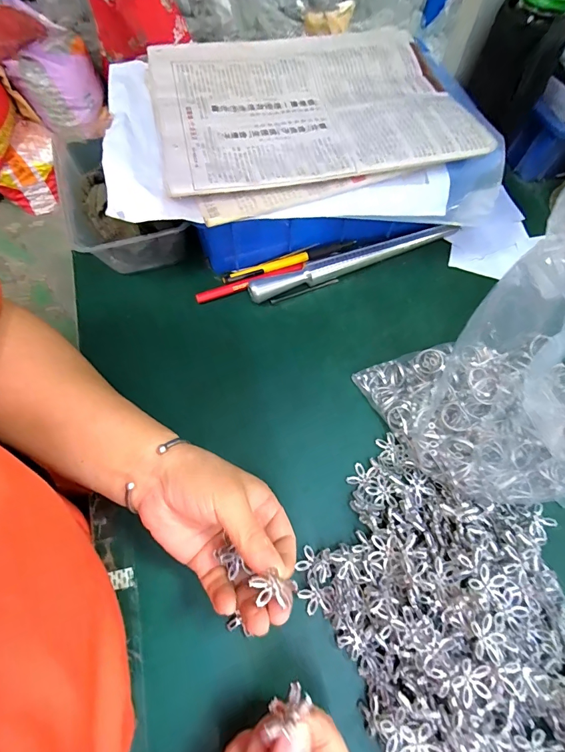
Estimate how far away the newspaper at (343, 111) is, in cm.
34.5
